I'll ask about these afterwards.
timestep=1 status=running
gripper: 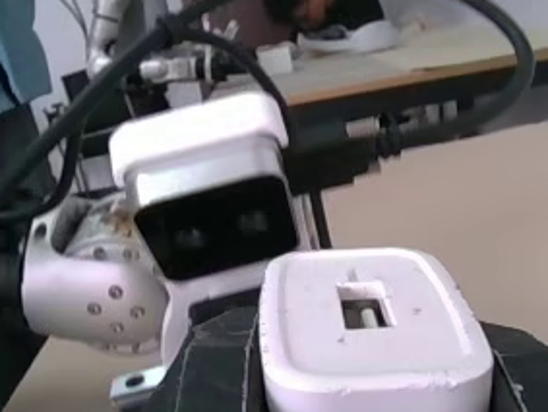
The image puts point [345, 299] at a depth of 9 centimetres.
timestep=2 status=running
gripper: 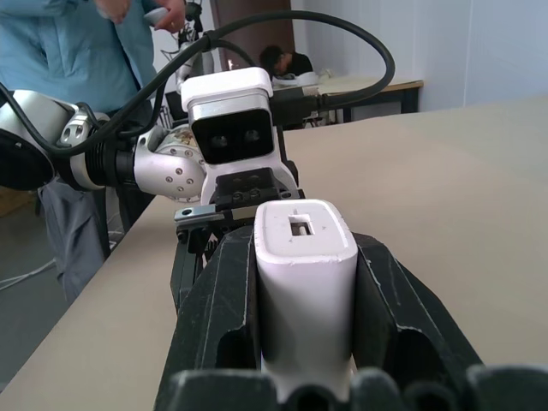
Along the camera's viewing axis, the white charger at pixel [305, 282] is 7 centimetres out.
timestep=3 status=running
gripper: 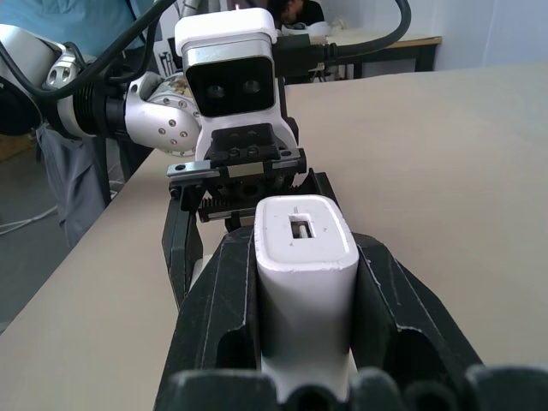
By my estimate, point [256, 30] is 15 centimetres from the camera.
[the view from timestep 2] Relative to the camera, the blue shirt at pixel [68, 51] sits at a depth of 86 centimetres.
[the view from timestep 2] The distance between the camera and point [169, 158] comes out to 28 centimetres.
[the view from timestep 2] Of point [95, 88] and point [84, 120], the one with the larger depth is point [95, 88].
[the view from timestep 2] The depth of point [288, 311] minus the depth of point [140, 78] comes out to -94 centimetres.
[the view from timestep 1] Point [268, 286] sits 9 centimetres from the camera.
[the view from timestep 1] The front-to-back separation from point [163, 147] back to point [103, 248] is 9 centimetres.
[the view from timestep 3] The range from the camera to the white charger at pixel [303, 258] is 7 centimetres.
